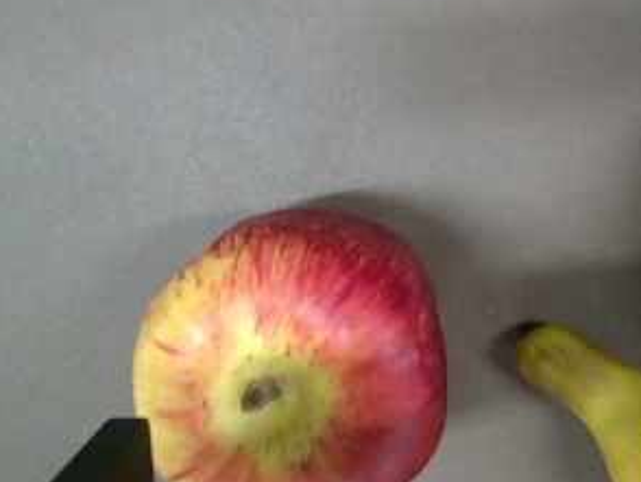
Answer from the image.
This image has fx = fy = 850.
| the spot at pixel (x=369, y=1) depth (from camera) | 22.4 centimeters |
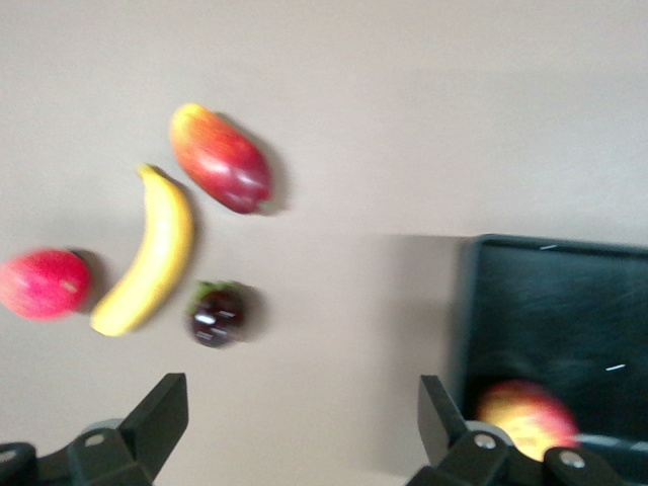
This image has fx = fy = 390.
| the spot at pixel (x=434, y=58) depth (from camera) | 36.0 centimeters |
